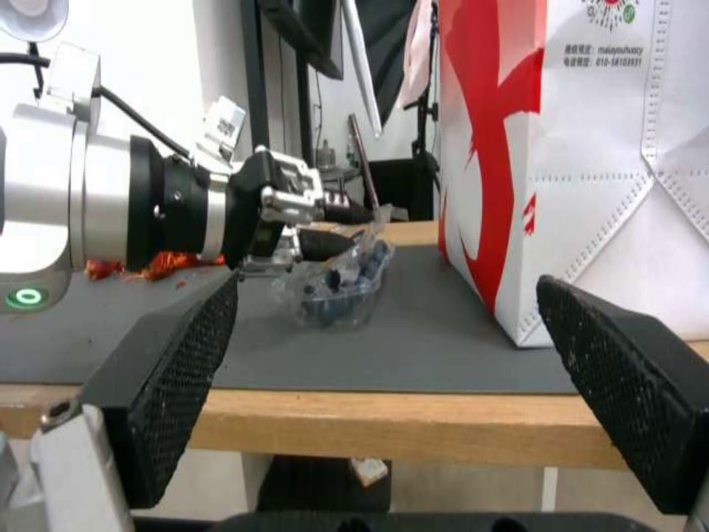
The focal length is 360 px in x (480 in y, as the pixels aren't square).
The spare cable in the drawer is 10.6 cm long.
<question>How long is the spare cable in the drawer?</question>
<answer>The spare cable is 10.6 cm long.</answer>
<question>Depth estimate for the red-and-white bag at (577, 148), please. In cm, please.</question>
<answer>Approx. 24.6 cm.</answer>
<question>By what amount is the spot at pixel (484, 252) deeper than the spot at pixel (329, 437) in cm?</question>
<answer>Approx. 10.1 cm.</answer>
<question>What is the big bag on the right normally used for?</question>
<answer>Carrying food or other goods</answer>
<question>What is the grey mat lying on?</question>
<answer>The grey mat is lying on a wooden table.</answer>
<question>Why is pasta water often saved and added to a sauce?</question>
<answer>Its starch helps thicken and bind the sauce</answer>
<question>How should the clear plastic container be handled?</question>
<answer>Hold it gently and keep it level so it isn't crushed and nothing spills out.</answer>
